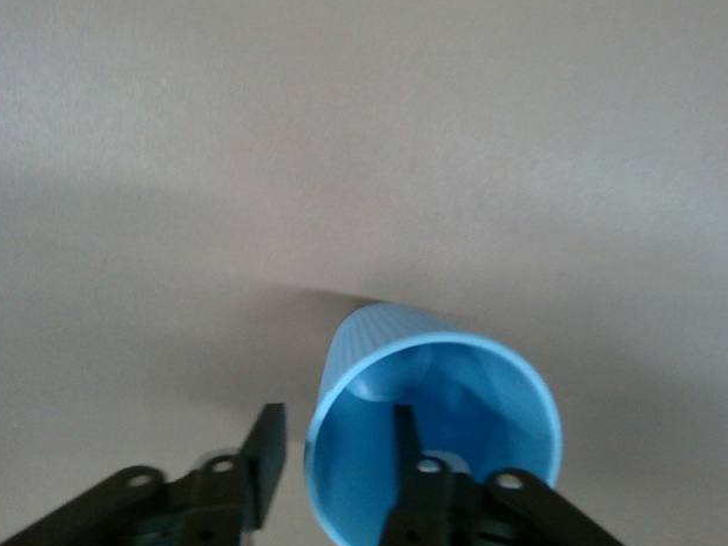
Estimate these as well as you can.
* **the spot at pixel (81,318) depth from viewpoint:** 21.7 cm
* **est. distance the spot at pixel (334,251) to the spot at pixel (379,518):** 12.0 cm
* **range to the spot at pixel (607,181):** 23.5 cm
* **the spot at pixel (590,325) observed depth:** 24.7 cm
